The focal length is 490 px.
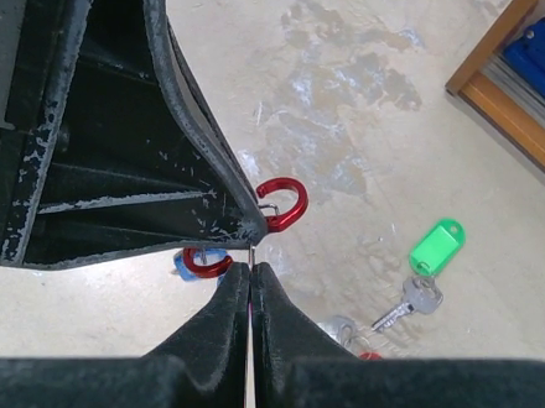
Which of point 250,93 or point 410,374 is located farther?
point 250,93

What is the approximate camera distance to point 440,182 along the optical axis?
0.350 meters

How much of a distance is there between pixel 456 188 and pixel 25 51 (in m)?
0.322

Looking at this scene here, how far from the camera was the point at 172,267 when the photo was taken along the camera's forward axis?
30.8 centimetres

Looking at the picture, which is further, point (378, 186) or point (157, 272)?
point (378, 186)

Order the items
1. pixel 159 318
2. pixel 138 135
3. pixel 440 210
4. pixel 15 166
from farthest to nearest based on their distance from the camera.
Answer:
1. pixel 440 210
2. pixel 159 318
3. pixel 138 135
4. pixel 15 166

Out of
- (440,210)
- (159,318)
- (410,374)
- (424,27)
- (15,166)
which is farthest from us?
(424,27)

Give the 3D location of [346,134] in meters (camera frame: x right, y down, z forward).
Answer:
(0.053, -0.050, 0.354)

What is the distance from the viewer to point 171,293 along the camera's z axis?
0.303 metres

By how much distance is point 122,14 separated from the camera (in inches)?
3.66

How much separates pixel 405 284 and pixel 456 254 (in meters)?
0.044

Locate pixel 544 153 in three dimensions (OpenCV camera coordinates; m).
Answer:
(0.186, -0.034, 0.339)

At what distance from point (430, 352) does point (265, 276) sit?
22.3cm

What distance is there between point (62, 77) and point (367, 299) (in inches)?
10.41

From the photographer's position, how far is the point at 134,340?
0.291 metres

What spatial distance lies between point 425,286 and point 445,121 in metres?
0.127

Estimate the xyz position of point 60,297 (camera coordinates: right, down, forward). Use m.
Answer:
(-0.132, 0.058, 0.294)

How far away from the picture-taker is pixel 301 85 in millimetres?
363

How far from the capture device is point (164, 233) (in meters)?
0.148

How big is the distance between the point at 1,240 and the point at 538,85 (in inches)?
14.97

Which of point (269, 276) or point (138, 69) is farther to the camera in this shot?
point (269, 276)

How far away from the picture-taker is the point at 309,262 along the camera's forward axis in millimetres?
320

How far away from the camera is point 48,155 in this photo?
0.098m
